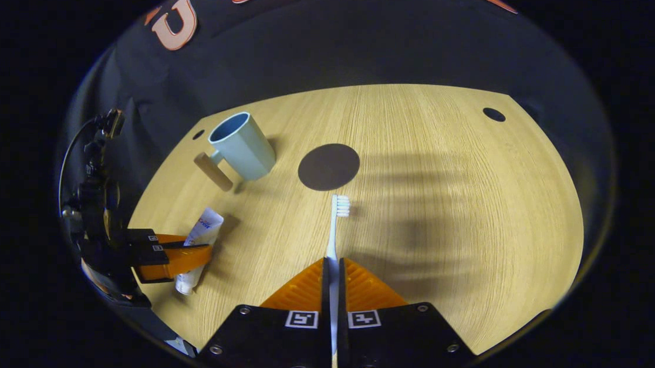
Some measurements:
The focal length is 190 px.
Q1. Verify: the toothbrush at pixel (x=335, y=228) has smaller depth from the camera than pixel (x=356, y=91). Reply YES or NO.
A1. YES

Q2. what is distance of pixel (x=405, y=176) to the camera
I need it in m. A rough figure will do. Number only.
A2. 0.23

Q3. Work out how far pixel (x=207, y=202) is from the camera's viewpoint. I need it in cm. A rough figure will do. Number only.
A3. 29

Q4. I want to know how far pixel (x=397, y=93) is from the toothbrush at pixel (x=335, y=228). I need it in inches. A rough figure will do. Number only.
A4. 14

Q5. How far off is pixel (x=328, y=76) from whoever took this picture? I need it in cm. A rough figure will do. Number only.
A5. 40

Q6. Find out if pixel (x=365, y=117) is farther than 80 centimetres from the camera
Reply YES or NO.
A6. NO

